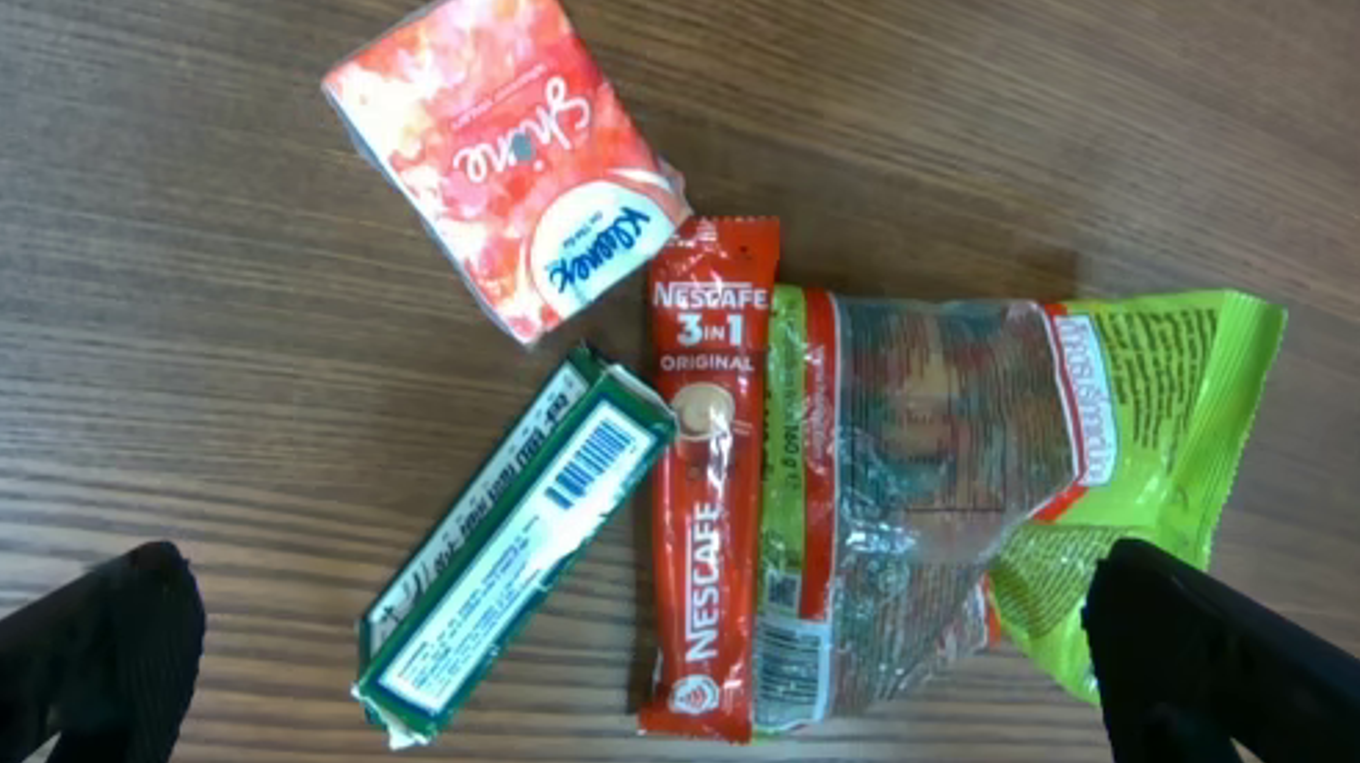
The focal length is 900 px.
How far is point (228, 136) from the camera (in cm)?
20.1
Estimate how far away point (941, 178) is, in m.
0.266
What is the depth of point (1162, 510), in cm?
26.8
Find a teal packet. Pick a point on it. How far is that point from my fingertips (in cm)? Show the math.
Where the fingertips would meet: at (642, 590), depth: about 9.5 cm
Teal packet: at (465, 592), depth: about 20.7 cm
Forward = object depth - fingertip depth = 20.7 - 9.5 = 11.2 cm
Right of the fingertips: about -4.2 cm
Down from the fingertips: about 4.0 cm
Straight-line distance = sqrt(forward^2 + right^2 + down^2) = sqrt(11.2^2 + (-4.2)^2 + 4.0^2) = 12.6 cm
